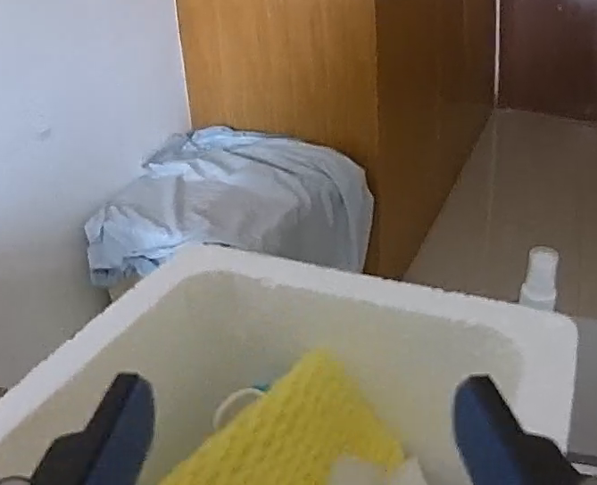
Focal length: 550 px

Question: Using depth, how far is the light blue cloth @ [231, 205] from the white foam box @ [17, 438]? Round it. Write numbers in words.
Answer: one hundred seven centimetres

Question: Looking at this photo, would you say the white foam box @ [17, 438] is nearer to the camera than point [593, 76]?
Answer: yes

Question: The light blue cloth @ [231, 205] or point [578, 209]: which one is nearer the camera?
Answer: the light blue cloth @ [231, 205]

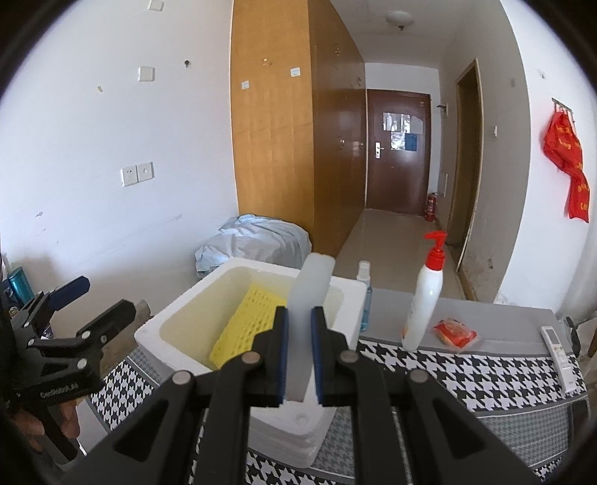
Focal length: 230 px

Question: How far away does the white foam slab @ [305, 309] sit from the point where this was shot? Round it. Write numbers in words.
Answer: thirteen centimetres

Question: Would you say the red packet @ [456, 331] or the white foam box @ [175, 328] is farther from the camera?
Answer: the red packet

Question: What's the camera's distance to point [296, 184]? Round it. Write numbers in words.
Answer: one hundred thirty-seven centimetres

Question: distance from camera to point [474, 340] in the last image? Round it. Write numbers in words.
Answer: thirty-one centimetres

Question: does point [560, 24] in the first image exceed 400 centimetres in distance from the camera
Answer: no

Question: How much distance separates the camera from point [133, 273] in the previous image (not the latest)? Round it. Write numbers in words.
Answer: one hundred twenty centimetres

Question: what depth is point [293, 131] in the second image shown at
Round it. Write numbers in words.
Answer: one hundred twenty-two centimetres

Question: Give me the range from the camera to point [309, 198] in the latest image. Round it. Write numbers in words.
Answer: one hundred thirty-eight centimetres

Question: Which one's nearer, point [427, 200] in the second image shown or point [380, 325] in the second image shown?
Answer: point [380, 325] in the second image shown

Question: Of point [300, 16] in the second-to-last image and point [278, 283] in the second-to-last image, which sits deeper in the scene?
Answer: point [300, 16] in the second-to-last image

